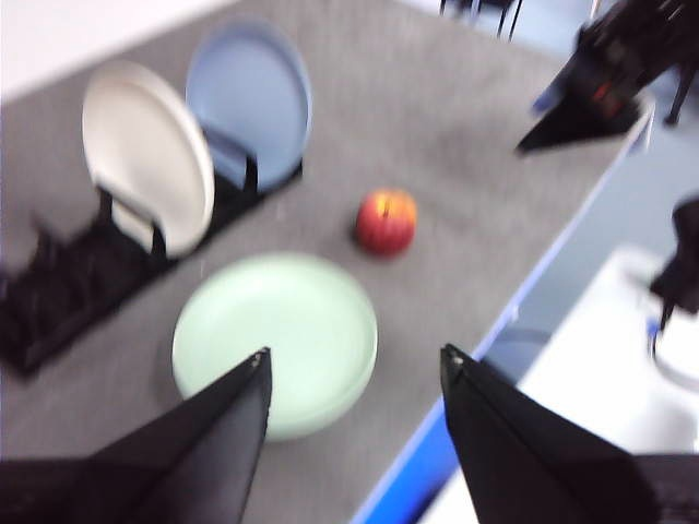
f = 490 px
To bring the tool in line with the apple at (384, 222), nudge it right.
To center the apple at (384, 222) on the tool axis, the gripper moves 1 in right and 3 in down.
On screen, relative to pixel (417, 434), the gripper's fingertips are higher.
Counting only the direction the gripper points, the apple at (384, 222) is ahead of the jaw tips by 17 in.
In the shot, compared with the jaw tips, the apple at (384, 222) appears higher.
